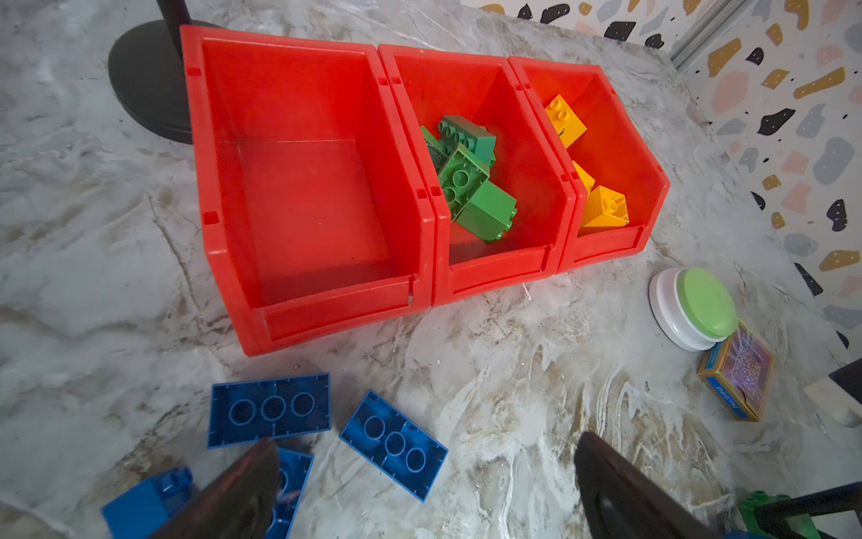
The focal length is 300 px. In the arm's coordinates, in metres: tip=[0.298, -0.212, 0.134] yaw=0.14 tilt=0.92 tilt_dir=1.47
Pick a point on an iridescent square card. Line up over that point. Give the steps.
Iridescent square card: pixel (736, 373)
Spot straight below the gripper: (370, 444)
Error right in the image ≈ 0.367 m
Error up in the image ≈ 0.053 m
Image right, in the arm's axes = (cos(yaw), sin(yaw)) = (cos(0.14), sin(0.14)) = (0.990, 0.140)
Image up, in the arm's axes = (-sin(yaw), cos(yaw)) = (-0.140, 0.990)
Move = error right · image right + error up · image up = 0.367 · (0.990, 0.140) + 0.053 · (-0.140, 0.990) = (0.356, 0.104) m
Target = tip + move = (0.298, -0.212) + (0.356, 0.104) = (0.654, -0.108) m
Distance to move = √(0.356² + 0.104²) = 0.371 m
Lined up to begin with (within 0.02 m)? 0.371 ≥ 0.02, so no
